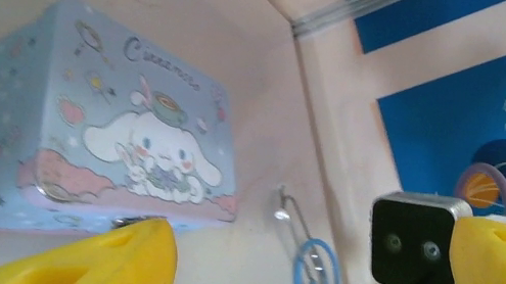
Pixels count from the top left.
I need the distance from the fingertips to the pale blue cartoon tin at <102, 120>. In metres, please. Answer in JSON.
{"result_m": 0.190}

